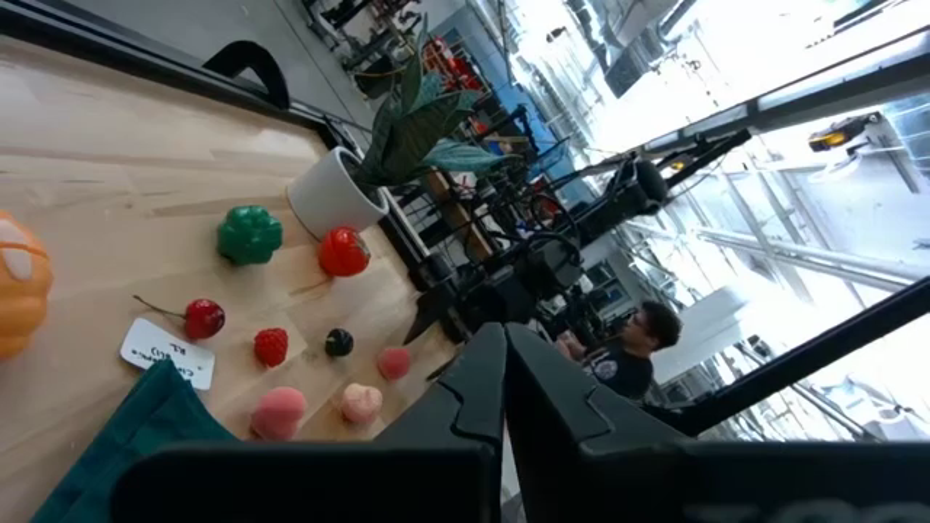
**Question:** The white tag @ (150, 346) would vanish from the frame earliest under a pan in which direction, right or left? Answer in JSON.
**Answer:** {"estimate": "right"}

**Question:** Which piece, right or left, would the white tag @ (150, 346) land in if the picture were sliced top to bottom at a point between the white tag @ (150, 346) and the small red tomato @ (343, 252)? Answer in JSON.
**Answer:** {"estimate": "left"}

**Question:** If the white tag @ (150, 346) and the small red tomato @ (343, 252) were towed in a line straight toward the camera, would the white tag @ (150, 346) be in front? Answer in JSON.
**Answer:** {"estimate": "yes"}

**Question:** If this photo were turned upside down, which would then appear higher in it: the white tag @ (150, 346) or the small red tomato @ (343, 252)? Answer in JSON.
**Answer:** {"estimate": "the white tag"}

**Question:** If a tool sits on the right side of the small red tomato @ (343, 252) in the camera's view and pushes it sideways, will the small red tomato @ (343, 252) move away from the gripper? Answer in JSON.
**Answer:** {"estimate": "yes"}

